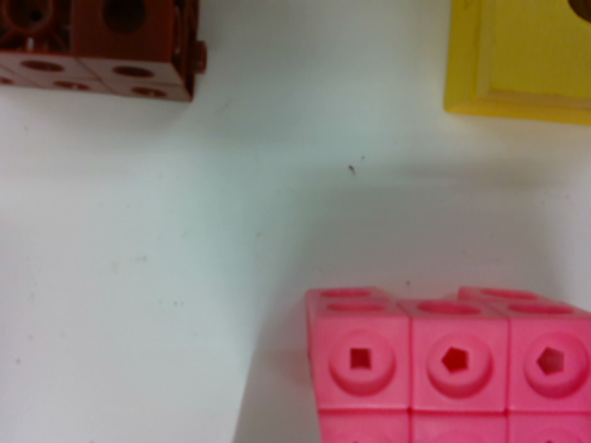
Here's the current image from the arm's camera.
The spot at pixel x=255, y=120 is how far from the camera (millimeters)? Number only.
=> 154
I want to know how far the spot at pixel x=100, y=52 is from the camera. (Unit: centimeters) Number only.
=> 11.4
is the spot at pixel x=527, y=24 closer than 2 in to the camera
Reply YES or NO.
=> NO
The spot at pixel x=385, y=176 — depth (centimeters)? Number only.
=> 15.6
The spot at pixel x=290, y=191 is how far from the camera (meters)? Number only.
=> 0.155
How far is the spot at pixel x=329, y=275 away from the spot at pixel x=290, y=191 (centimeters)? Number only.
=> 2.6
